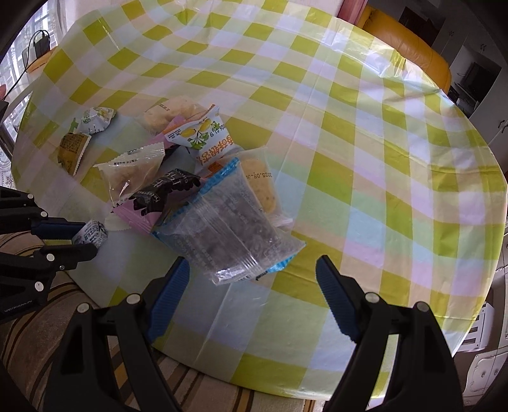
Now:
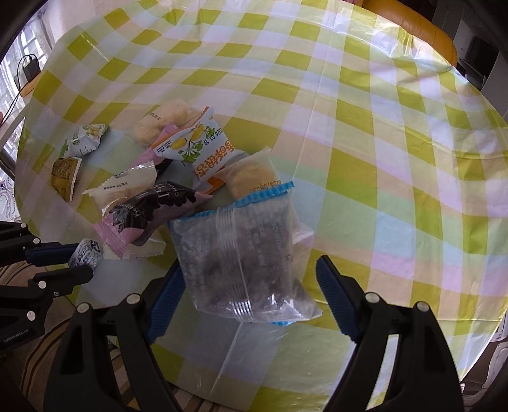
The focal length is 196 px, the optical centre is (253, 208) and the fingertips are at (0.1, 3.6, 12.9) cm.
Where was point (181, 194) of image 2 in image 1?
[189, 180]
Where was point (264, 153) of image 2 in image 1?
[261, 149]
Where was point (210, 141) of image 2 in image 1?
[214, 134]
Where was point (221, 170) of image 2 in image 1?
[220, 159]
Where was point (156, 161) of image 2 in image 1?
[165, 145]
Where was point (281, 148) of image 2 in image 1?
[271, 147]
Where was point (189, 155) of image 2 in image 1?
[197, 143]
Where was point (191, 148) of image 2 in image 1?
[199, 137]
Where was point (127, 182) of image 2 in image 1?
[137, 159]
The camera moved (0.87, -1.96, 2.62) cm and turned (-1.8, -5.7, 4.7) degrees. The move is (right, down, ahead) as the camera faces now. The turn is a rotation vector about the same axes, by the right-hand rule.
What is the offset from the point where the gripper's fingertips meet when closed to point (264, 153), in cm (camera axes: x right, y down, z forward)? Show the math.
In image 1: (261, 149)
Lens distortion: small
Without the rotation = (261, 149) rotated by (1.8, 5.7, -4.7) degrees = (276, 140)
Disparity in y = 140 − 153 = -13 px
Pixels from centre = 140 − 208 = -68 px
Depth = (focal length × move down − pixels from centre × move ahead) ÷ disparity = (196 × (-1.96) − (-68) × 2.62) ÷ (-13) = (-384.16 − (-178.16)) ÷ (-13) = -206 ÷ (-13) = 15.8 cm
Right of the camera ≈ 0.9 cm
Down from the camera ≈ -4.6 cm
Offset = (right, down, depth) − fingertips = (0.9, -4.6, 15.8) − (0.1, 3.6, 12.9) = (0.8, -8.2, 2.9) cm
If I closed now, would that point be between the fingertips? no
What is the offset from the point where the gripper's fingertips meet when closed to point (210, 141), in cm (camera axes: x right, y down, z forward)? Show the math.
In image 1: (214, 134)
Lens distortion: small
Without the rotation = (214, 134) rotated by (1.8, 5.7, -4.7) degrees = (227, 131)
Disparity in x = 227 − 210 = 17 px
Pixels from centre = 227 − 253 = -26 px
Depth = (focal length × move right − pixels from centre × move ahead) ÷ disparity = (196 × 0.87 − (-26) × 2.62) ÷ 17 = (170.52 − (-68.12)) ÷ 17 = 238.64 ÷ 17 = 14.0 cm
Right of the camera ≈ -3.3 cm
Down from the camera ≈ -5.1 cm
Offset = (right, down, depth) − fingertips = (-3.3, -5.1, 14.0) − (0.1, 3.6, 12.9) = (-3.4, -8.7, 1.1) cm
If I closed now, would that point be between the fingertips? no
